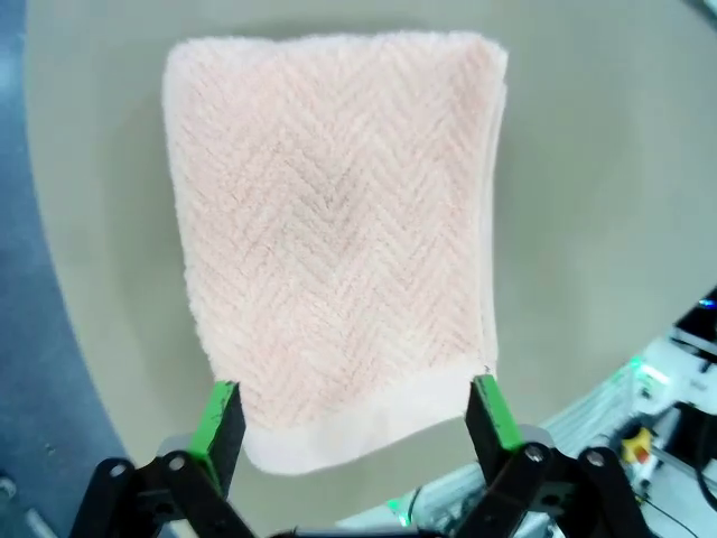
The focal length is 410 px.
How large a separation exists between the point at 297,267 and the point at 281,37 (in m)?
0.150

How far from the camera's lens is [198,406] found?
0.871 ft

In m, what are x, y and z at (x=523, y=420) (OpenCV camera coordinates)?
(0.193, 0.169, 0.425)

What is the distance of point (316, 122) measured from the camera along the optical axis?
20.2cm

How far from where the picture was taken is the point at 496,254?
1.120ft

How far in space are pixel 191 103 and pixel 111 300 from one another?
0.132 m

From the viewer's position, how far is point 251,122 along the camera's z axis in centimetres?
19.7

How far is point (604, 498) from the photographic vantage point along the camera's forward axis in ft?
0.247

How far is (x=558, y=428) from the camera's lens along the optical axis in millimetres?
723

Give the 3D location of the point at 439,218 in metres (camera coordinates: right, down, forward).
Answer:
(0.053, -0.037, 0.258)

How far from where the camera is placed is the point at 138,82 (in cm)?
20.0

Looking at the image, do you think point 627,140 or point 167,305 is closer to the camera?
point 167,305

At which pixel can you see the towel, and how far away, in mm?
(336, 237), 235 mm

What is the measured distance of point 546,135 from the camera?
336mm

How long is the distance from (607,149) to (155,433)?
0.515 m

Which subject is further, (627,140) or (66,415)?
(66,415)

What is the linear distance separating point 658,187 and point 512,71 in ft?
1.067

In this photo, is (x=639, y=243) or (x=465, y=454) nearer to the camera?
(x=465, y=454)
